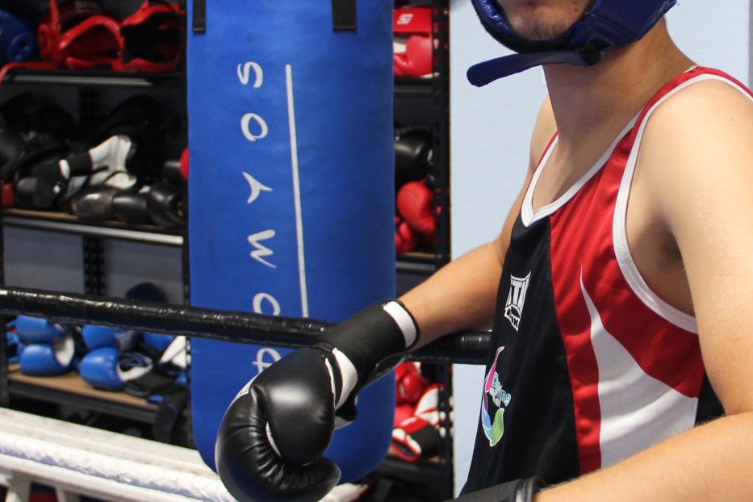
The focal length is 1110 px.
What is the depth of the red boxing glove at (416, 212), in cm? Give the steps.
Opposite edges: (419, 179), (424, 237)
Real size ≈ 16.5 cm
Size in pixels = sqrt((424 - 419)^2 + (237 - 179)^2) = 58 px
Distance from the camera = focal length * real size / size in pixels = 1110 * 16.5 / 58 = 315.8 cm
